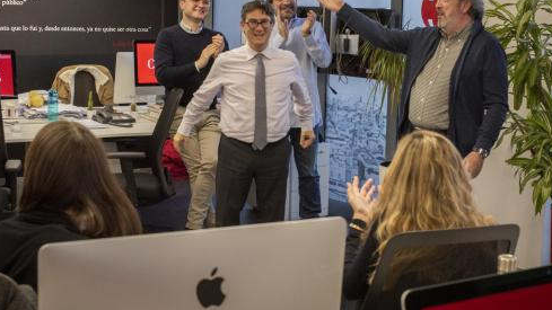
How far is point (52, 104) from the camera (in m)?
6.078
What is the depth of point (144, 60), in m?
6.523
